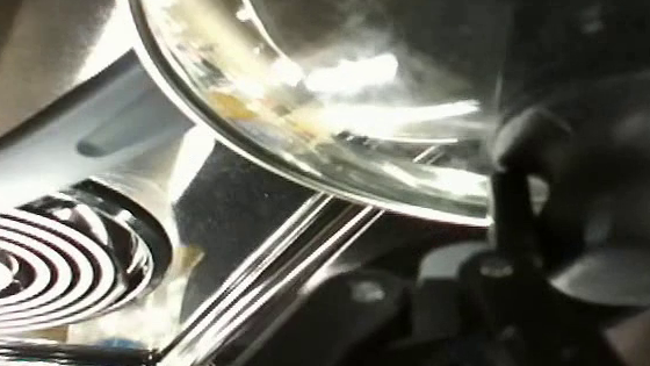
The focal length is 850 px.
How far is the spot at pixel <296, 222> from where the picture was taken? 0.544 m
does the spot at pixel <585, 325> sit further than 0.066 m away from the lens yep
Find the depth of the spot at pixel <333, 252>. 0.550 m
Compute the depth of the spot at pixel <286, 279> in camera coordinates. 0.591 m
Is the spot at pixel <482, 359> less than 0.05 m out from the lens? nope
